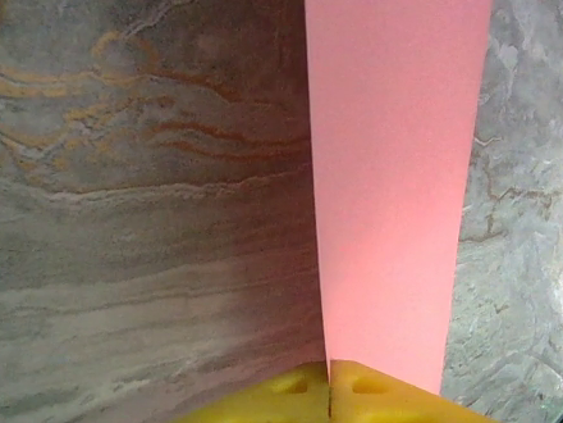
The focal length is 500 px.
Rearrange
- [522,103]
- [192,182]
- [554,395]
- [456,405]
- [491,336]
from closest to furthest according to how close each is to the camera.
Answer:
[456,405]
[192,182]
[522,103]
[491,336]
[554,395]

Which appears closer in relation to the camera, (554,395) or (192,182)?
(192,182)

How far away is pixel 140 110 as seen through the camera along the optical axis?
8.1 centimetres

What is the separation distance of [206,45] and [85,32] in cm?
2.0

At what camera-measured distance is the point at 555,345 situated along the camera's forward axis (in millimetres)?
285

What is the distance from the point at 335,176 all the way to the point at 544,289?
18.7 cm

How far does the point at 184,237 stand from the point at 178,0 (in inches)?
1.60

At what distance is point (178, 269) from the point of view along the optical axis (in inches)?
3.75

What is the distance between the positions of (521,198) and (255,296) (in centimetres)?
12.6

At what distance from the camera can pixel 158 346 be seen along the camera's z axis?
3.86 inches

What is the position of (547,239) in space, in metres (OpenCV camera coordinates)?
(0.121, 0.013, 0.220)

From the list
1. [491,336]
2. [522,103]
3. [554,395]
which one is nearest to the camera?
[522,103]

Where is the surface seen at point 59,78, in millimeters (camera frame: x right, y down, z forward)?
(-31, -19, 72)

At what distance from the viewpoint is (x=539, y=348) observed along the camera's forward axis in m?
0.265

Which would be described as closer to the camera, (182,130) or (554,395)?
(182,130)

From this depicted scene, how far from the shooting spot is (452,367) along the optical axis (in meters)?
0.194

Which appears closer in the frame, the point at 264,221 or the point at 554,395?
the point at 264,221

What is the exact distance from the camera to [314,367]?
0.087 m

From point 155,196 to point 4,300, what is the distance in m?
0.027

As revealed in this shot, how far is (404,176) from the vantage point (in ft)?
0.376

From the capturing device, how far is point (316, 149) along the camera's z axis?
10.1cm

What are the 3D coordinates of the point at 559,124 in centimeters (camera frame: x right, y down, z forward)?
(11.0, -3.4, 18.9)
